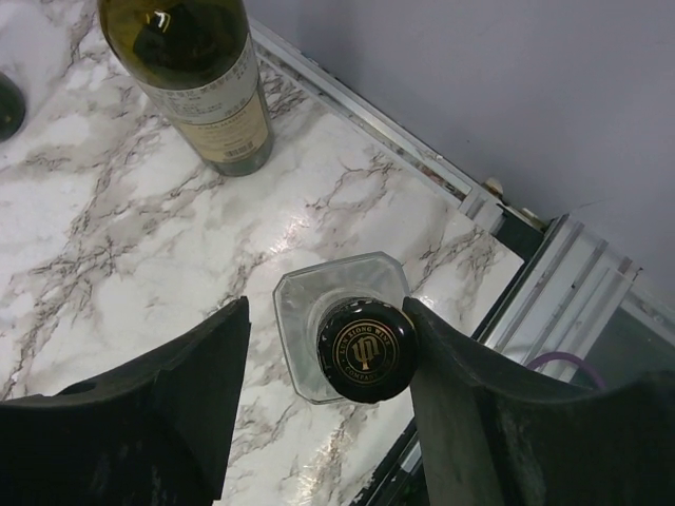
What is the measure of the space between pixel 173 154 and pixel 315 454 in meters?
0.311

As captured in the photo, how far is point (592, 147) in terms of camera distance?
0.308 metres

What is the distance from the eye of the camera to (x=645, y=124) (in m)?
0.262

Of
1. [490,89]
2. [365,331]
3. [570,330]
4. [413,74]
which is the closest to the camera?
[365,331]

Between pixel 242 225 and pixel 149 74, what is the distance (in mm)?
192

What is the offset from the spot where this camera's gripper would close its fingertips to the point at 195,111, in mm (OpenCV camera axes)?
(-80, -106, 95)

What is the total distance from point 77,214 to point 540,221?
46.3 centimetres

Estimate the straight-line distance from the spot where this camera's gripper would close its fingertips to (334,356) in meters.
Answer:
0.031

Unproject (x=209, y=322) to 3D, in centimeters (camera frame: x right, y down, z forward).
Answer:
(-3.9, 1.9, 12.2)

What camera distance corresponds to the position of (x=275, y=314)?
0.383 metres

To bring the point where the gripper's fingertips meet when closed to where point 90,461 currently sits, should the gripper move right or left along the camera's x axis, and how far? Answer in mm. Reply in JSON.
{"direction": "left", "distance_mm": 29}

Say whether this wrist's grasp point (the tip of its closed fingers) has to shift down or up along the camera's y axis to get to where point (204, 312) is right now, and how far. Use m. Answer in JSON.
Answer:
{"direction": "down", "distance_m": 0.033}

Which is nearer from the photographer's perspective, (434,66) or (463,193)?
(434,66)

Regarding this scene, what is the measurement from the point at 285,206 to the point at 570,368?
1.035 ft

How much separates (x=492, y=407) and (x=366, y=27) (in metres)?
0.362

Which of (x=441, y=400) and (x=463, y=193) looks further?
(x=463, y=193)

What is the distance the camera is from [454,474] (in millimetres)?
84

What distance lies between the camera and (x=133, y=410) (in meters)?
0.065

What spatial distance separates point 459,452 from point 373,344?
0.043 m

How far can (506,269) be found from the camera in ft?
1.321

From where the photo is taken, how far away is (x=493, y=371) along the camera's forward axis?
0.083 meters

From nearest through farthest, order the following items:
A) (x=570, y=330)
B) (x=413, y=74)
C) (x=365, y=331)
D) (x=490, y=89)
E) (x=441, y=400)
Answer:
1. (x=441, y=400)
2. (x=365, y=331)
3. (x=490, y=89)
4. (x=413, y=74)
5. (x=570, y=330)

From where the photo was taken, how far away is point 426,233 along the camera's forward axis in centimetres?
40.1

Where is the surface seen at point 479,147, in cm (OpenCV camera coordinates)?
(13.6, -10.7, 40.3)

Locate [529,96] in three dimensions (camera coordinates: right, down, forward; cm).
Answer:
(14.0, -11.8, 30.4)

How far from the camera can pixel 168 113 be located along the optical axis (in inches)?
10.00

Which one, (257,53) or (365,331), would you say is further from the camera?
(257,53)
